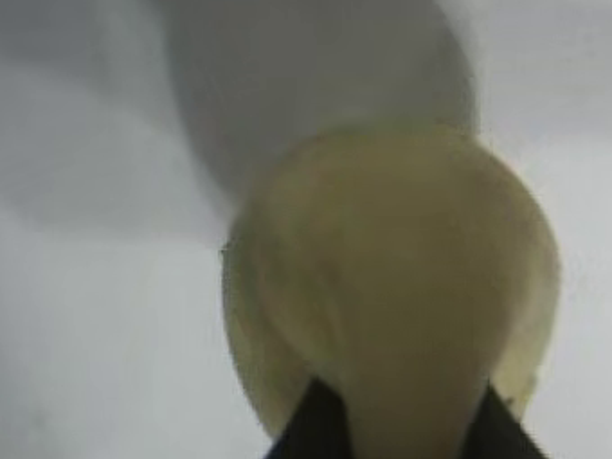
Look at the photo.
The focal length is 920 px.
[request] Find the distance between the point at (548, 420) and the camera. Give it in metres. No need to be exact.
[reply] 0.18 metres
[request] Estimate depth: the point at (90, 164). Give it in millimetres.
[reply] 160 millimetres
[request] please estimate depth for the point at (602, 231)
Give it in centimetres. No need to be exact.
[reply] 16 centimetres
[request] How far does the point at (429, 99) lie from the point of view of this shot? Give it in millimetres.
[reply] 150 millimetres
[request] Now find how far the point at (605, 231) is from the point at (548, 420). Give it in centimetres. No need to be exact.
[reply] 4 centimetres
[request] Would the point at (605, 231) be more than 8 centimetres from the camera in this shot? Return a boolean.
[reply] true
